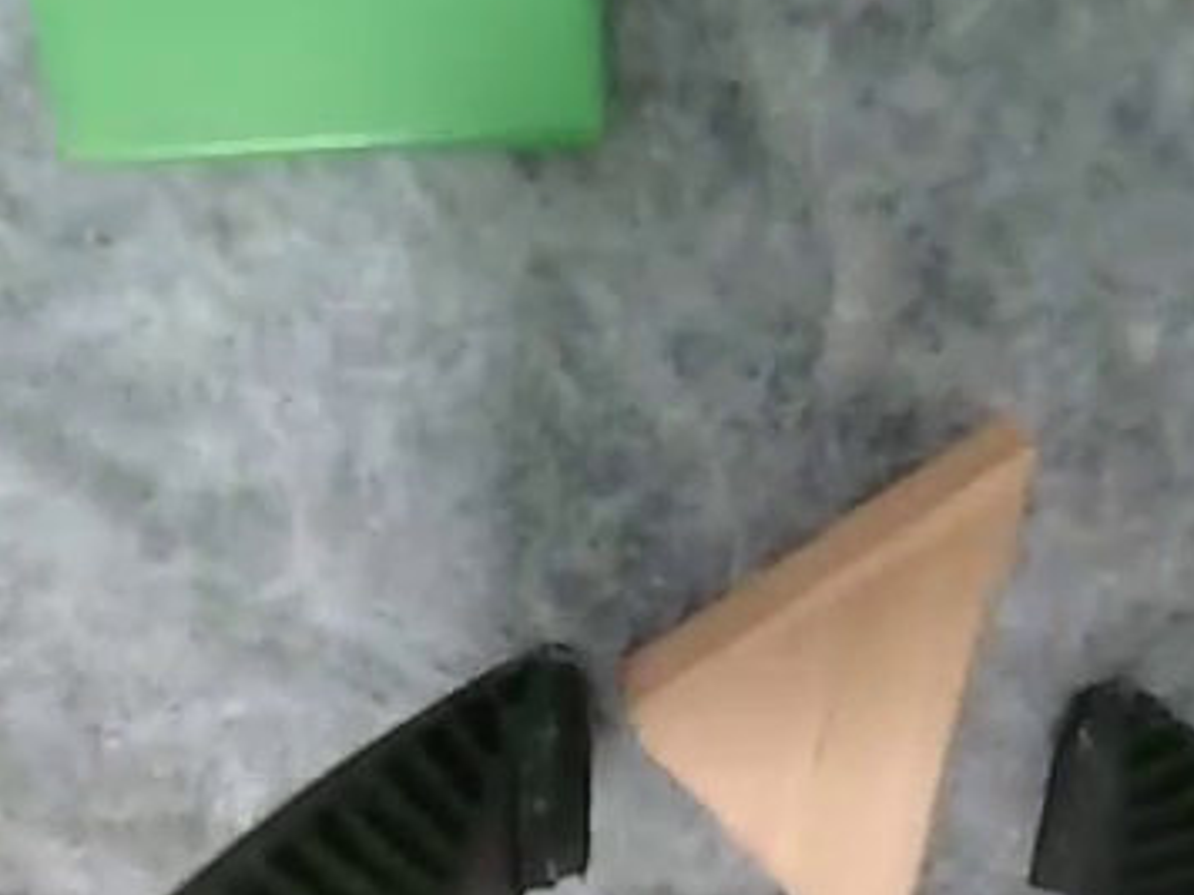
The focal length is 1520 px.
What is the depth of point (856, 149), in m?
0.105
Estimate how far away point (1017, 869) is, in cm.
12.5
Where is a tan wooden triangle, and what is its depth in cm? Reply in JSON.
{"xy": [840, 655], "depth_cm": 11.1}
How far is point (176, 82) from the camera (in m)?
0.097
